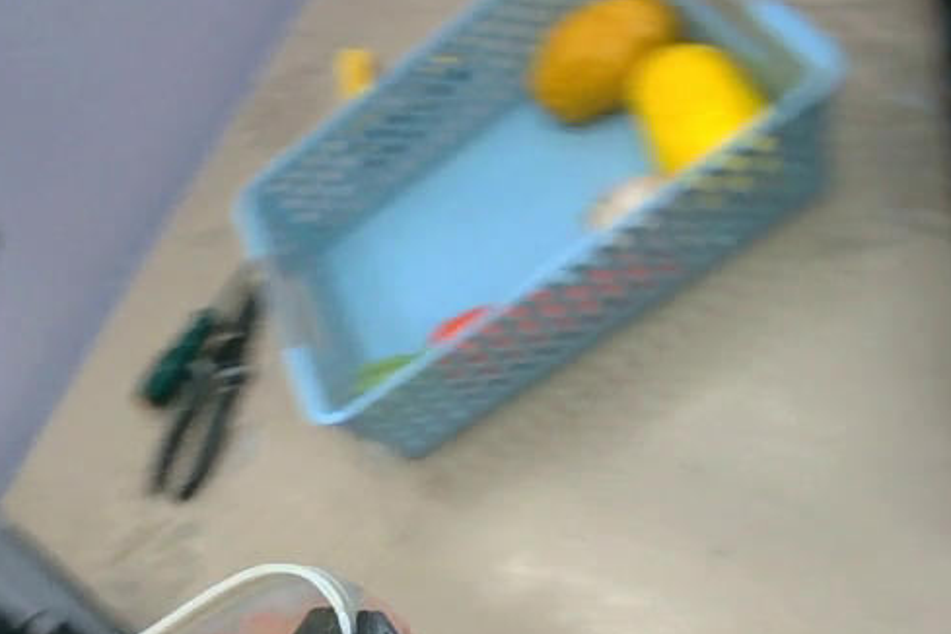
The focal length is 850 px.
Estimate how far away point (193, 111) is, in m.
0.769
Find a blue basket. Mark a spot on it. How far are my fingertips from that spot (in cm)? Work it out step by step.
Where the fingertips would meet: at (349, 629), depth ≈ 14.6 cm
Blue basket: at (407, 220), depth ≈ 58.1 cm
Ahead = object depth - fingertip depth = 58.1 - 14.6 = 43.5 cm
Right of the fingertips ≈ 3.3 cm
Down from the fingertips ≈ -17.3 cm
Distance = sqrt(ahead^2 + right^2 + down^2) = sqrt(43.5^2 + 3.3^2 + (-17.3)^2) = 46.9 cm
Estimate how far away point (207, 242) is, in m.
0.707
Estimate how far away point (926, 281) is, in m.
0.387
